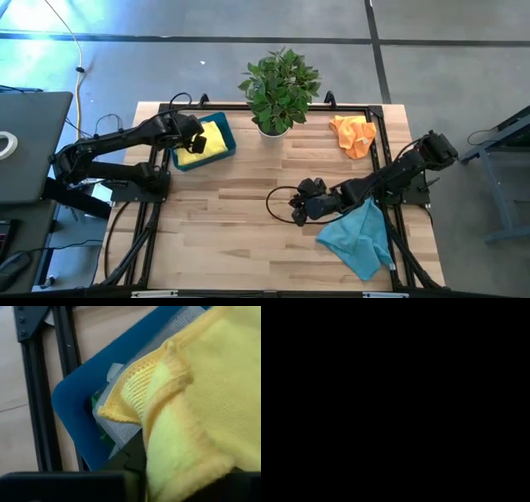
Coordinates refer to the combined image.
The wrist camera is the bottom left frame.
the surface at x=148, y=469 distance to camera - 70 mm.
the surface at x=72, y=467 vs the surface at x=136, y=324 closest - The surface at x=136, y=324.
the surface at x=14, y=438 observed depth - 260 mm.
